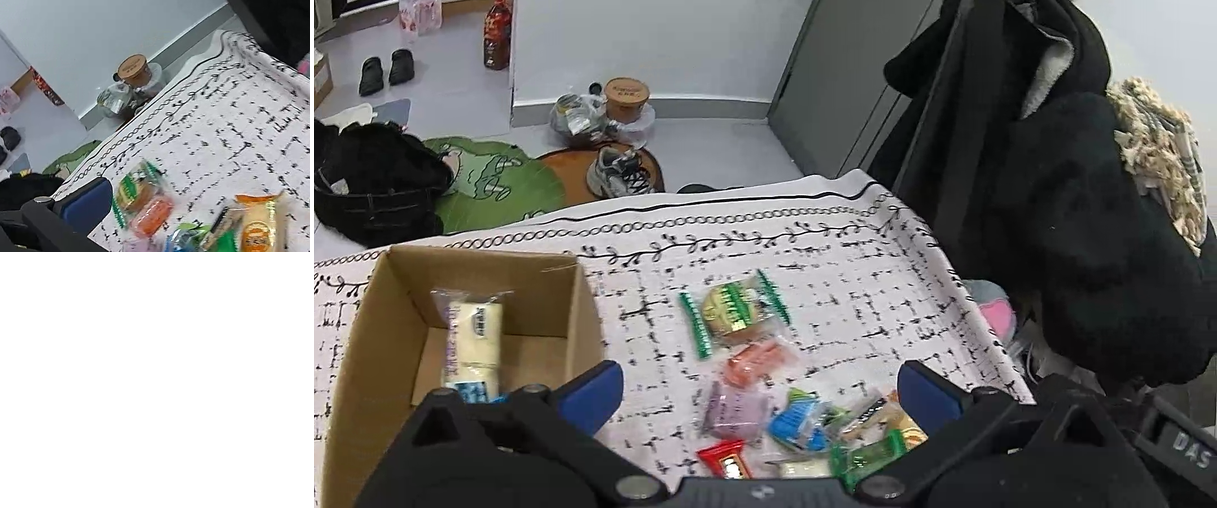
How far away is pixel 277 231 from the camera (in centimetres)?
24.4

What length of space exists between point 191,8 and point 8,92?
1.580 meters

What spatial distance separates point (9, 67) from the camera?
2352 mm

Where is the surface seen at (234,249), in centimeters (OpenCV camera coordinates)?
(6.1, 10.2, 24.4)

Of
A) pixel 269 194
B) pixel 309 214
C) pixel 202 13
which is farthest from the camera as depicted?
pixel 202 13

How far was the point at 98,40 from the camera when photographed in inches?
53.26

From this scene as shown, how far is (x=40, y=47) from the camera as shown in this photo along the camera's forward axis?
4.210ft

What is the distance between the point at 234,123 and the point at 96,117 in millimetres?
1165

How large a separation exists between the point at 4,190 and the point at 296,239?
1176 mm

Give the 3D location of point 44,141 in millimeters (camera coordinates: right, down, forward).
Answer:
(-606, 91, 1681)

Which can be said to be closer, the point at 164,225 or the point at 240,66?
the point at 164,225

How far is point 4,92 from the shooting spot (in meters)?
2.257

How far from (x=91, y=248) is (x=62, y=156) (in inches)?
58.32

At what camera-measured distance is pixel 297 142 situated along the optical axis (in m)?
0.305

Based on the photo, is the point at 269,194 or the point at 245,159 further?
the point at 245,159

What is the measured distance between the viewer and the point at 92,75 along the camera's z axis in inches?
56.07

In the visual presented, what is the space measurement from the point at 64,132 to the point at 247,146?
4.561 feet

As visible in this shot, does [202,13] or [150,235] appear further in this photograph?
[202,13]

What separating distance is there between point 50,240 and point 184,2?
4.726 feet

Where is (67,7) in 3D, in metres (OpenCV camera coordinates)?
(-0.380, -0.477, 1.232)

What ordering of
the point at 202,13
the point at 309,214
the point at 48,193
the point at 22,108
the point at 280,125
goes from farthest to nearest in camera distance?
the point at 22,108, the point at 202,13, the point at 48,193, the point at 280,125, the point at 309,214

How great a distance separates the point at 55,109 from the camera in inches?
72.52

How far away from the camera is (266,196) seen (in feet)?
0.882
